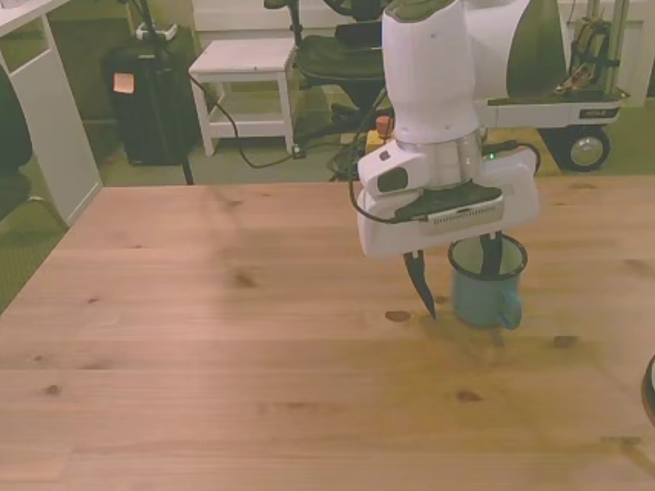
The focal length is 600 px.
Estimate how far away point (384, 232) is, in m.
0.643
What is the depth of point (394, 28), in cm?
55.4
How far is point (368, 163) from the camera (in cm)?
62.7
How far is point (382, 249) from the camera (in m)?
0.651
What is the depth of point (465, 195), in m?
0.644
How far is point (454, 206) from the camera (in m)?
0.644
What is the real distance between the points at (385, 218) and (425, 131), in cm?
10.8
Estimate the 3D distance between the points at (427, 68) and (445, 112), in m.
0.047
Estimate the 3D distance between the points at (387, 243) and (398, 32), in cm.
21.8
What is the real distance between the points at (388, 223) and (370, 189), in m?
0.052
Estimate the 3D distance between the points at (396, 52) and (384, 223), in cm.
17.6
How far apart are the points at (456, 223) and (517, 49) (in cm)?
18.8
